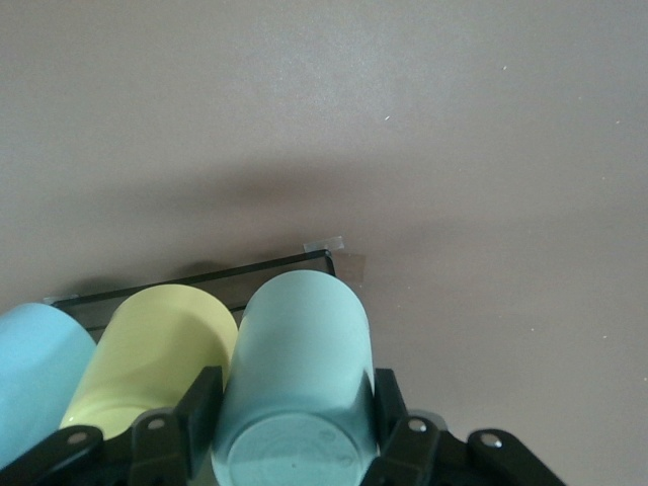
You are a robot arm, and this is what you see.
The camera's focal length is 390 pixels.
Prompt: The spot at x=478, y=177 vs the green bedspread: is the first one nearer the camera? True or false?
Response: Not in this picture

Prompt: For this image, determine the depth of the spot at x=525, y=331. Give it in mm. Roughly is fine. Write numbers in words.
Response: Three hundred thirty-six millimetres

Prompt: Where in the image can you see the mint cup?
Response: x=295, y=376

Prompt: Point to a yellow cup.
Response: x=153, y=354

